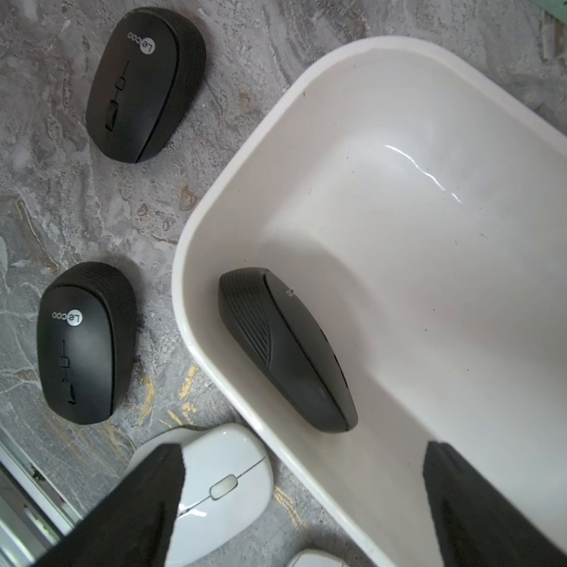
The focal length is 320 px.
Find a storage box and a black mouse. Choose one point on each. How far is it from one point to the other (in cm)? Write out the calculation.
Storage box: pixel (182, 293), depth ≈ 14.8 cm
Black mouse: pixel (288, 352), depth ≈ 14.4 cm
Offset in the image plane ≈ 5.5 cm
Depth offset = 14.8 - 14.4 = 0.4 cm
Total distance = √(offset in the image plane² + depth offset²) = √(5.5² + 0.4²) = 5.5 cm
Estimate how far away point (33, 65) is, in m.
0.247
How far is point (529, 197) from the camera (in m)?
0.175
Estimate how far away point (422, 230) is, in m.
0.194
